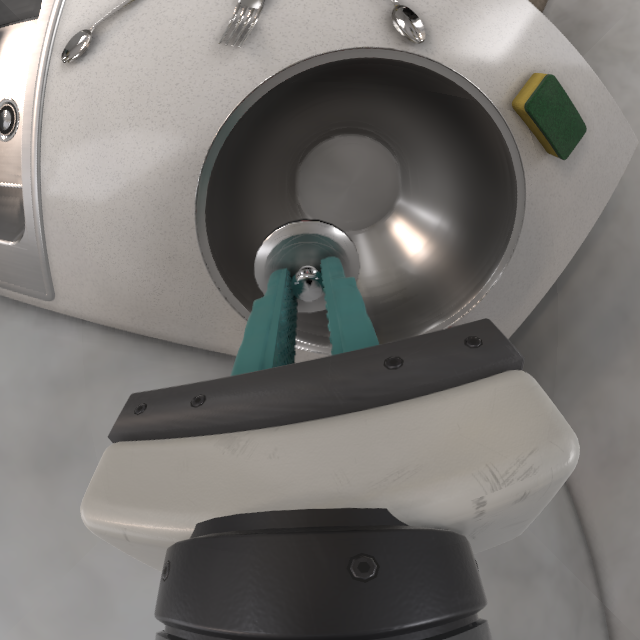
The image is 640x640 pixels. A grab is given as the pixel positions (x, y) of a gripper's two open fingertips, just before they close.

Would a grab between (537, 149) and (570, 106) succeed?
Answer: Yes

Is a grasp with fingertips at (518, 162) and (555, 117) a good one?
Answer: No

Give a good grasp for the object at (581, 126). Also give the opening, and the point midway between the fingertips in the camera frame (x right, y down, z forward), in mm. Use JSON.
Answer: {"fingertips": [[529, 138], [535, 68]], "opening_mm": 90, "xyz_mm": [245, -248, 223]}

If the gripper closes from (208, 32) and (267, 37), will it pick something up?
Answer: Yes

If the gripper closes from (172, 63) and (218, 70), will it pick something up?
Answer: No

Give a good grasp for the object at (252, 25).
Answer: [[214, 30], [261, 38]]

